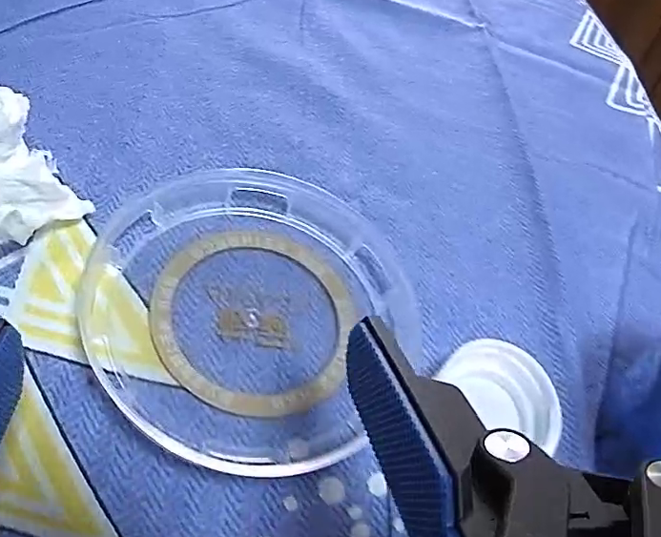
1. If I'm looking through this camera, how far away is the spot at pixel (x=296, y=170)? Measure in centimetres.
Approx. 19.3 cm.
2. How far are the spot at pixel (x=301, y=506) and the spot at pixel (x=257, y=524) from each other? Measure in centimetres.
Approx. 1.1 cm.
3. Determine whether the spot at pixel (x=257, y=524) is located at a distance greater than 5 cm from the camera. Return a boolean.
True
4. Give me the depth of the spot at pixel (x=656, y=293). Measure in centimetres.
Approx. 21.6 cm.
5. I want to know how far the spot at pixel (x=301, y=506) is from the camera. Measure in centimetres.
Approx. 13.2 cm.
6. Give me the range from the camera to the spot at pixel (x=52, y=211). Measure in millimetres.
Approx. 149 mm.
